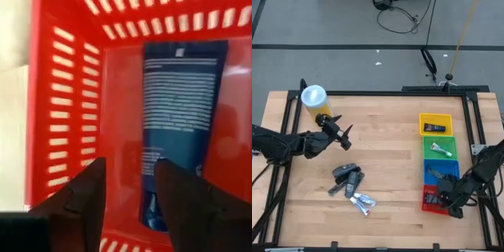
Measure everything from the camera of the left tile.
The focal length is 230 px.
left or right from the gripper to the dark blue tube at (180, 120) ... right
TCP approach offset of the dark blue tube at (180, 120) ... 3.1 centimeters
